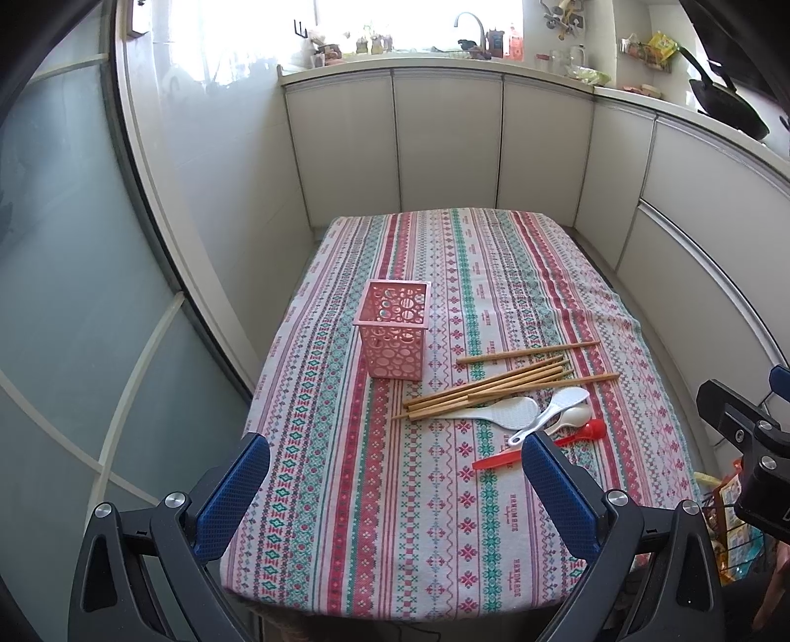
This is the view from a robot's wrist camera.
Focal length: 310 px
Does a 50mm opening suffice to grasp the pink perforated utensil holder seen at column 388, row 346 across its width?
Nope.

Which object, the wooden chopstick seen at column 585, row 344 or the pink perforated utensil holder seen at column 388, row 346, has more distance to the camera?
The wooden chopstick is farther.

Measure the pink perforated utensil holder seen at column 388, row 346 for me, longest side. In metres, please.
About 0.119m.

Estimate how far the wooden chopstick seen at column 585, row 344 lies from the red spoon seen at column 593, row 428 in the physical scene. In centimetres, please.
approx 15.1cm

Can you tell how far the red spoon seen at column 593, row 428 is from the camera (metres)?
Close to 0.306m.

